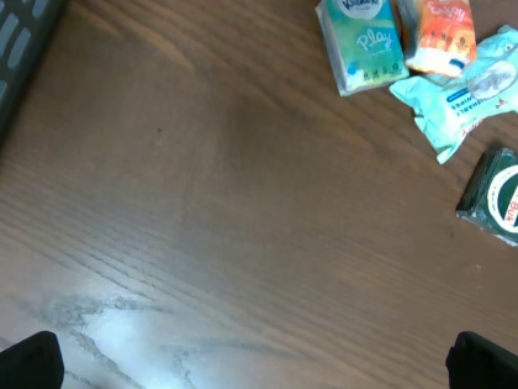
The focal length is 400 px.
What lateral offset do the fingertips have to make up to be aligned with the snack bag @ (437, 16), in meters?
Right 0.134 m
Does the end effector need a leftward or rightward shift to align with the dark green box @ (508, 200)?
Right
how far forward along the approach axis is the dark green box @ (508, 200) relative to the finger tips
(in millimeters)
225 mm
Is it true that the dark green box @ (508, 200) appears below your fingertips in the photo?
No
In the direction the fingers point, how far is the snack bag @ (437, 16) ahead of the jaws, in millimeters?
251 mm
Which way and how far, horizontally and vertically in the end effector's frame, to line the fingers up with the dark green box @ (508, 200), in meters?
Right 0.209 m; down 0.060 m
